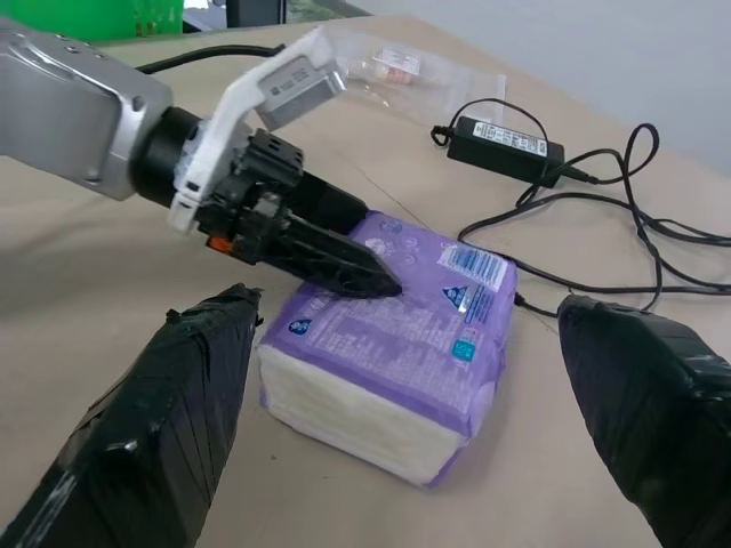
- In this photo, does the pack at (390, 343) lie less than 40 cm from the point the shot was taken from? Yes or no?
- yes
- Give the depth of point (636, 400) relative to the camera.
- 0.071 m
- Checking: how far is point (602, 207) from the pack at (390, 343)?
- 0.299 m
